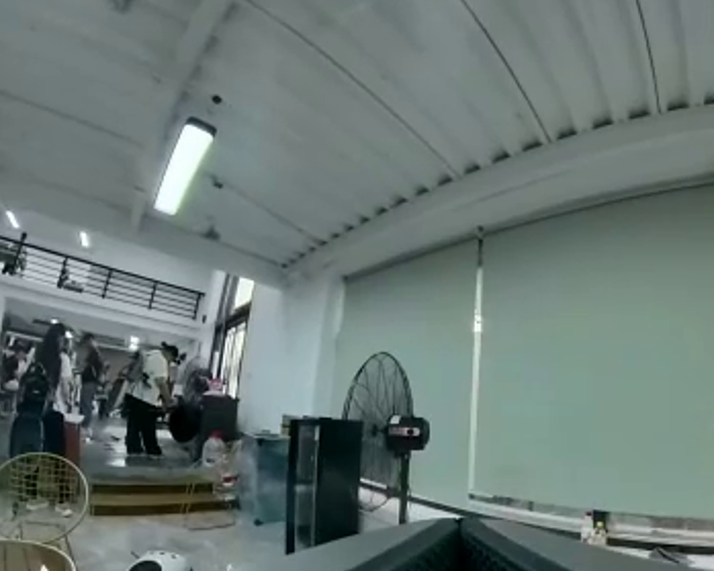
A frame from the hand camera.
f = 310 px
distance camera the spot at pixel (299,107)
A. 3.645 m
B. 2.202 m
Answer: B
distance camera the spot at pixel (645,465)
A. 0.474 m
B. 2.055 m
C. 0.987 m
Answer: C
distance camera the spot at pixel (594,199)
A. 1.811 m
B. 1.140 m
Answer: A
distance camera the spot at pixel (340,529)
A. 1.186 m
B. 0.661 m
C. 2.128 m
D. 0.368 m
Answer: C
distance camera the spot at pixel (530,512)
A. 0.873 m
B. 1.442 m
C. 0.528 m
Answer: B
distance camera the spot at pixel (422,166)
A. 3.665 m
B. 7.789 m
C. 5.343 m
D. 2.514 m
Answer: D
